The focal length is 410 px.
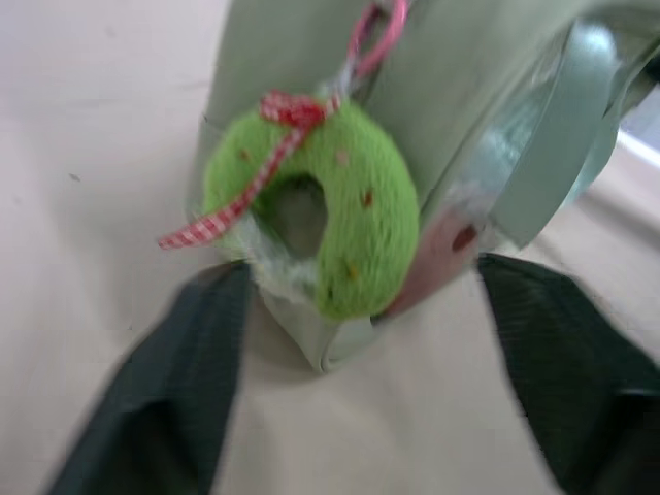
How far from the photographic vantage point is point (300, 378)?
0.167m

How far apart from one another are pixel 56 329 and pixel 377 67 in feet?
0.460

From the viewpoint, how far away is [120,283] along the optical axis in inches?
6.45

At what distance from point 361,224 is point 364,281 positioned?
0.013 metres

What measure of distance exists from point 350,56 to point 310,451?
0.132 meters

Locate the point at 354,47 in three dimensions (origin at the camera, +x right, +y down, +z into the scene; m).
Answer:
(0.006, -0.049, 0.097)

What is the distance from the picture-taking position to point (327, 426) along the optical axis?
0.157 meters

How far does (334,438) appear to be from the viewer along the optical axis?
15.5 centimetres

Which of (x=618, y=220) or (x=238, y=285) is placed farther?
(x=618, y=220)

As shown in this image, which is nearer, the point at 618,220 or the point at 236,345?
the point at 236,345

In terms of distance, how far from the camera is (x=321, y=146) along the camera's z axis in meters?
0.092

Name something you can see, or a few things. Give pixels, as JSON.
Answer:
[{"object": "green plush keychain", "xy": [321, 223]}]

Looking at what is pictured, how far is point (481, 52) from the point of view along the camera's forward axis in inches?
3.50

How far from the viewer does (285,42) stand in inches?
4.19

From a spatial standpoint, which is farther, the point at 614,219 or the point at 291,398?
the point at 614,219

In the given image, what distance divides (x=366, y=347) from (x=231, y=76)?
128 mm

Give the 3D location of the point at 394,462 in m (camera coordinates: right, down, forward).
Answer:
(0.025, 0.083, 0.155)

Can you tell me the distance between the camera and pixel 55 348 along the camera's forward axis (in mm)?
140
